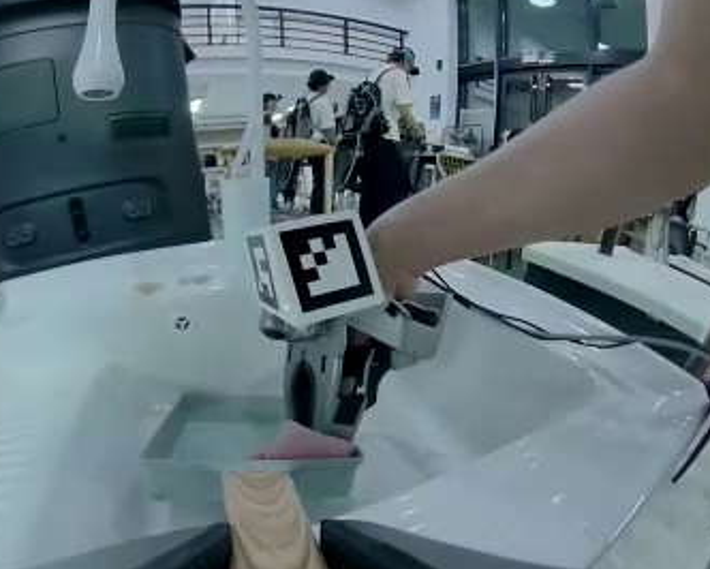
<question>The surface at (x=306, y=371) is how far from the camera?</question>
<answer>236 mm.</answer>
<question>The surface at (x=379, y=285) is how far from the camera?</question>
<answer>216 mm.</answer>
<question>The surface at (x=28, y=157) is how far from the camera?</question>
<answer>401 mm.</answer>
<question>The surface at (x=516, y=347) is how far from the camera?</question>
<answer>304 mm.</answer>
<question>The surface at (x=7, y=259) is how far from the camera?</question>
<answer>401 mm.</answer>
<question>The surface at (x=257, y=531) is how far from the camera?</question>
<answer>81 mm.</answer>
